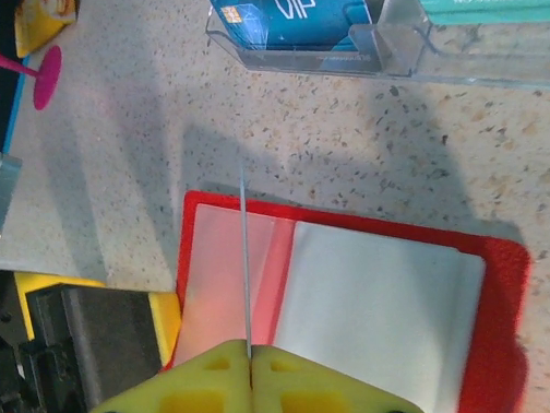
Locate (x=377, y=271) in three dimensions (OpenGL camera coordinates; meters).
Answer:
(0.037, -0.024, -0.159)

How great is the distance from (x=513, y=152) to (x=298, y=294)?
0.094 m

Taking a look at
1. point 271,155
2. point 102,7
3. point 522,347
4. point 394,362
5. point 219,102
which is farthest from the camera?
point 102,7

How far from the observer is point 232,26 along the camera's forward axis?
0.673 feet

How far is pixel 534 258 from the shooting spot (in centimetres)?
12.7

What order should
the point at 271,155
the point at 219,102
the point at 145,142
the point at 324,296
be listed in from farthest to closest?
1. the point at 145,142
2. the point at 219,102
3. the point at 271,155
4. the point at 324,296

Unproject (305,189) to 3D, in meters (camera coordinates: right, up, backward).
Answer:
(0.013, 0.007, -0.189)

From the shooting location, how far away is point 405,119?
6.39 inches

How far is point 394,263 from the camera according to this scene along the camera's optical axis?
0.154 m

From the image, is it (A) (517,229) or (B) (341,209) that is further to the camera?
(B) (341,209)

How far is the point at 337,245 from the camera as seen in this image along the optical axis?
0.563ft

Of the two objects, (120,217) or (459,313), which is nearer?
(459,313)

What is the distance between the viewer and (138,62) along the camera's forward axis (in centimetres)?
31.7

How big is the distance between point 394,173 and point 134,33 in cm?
26.1

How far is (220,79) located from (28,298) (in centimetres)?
15.1

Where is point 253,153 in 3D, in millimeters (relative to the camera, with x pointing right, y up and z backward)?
(-11, 26, -214)

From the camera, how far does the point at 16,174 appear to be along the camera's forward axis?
19.2 cm

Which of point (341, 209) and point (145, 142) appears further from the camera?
point (145, 142)

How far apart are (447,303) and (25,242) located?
42.2cm

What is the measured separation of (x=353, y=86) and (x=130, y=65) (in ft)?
0.700

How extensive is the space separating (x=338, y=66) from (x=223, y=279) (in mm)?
110

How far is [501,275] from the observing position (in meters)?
0.131

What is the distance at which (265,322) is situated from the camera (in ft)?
0.612
